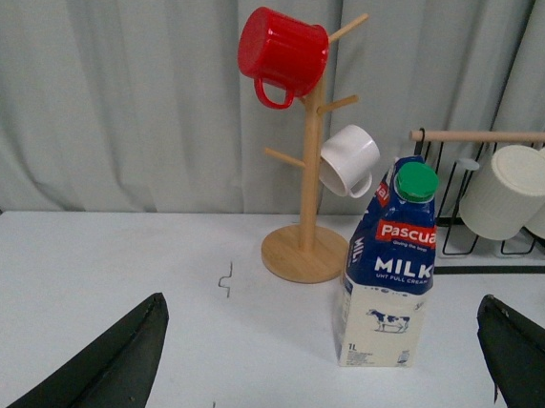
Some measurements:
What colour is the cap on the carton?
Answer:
Green
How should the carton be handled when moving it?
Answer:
Keep it upright and grip the sides gently.
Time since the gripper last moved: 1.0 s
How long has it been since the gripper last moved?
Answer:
It has been 1.0 s since the gripper last moved.
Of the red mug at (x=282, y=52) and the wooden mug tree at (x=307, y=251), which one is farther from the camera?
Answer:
the wooden mug tree
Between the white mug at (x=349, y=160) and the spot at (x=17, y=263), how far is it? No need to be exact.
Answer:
0.47 m
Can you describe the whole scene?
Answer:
A wooden stand with mugs hanging from it is on a white surface, next to a milk carton. To the right is a dark wire rack holding pale cups or mugs, and a grey curtain hangs behind everything. Two dark gripper fingers reach in from the lower edges of the view.
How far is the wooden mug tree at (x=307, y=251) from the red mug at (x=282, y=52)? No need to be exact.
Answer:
0.27 m
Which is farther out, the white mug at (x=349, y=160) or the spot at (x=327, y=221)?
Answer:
the spot at (x=327, y=221)
